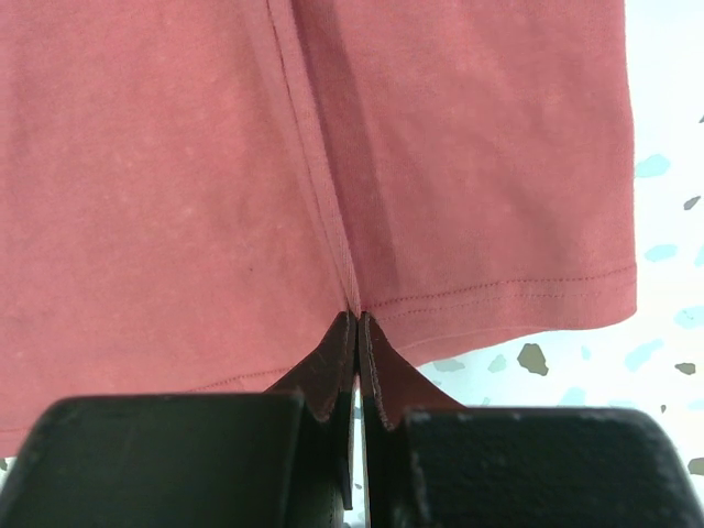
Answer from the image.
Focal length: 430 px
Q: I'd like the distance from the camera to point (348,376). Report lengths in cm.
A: approximately 9.3 cm
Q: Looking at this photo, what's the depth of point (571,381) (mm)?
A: approximately 192 mm
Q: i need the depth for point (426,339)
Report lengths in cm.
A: approximately 16.8 cm
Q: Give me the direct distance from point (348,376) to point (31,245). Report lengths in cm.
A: approximately 14.8 cm
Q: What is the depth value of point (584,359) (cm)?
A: approximately 18.7 cm
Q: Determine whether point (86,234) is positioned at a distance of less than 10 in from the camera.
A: yes
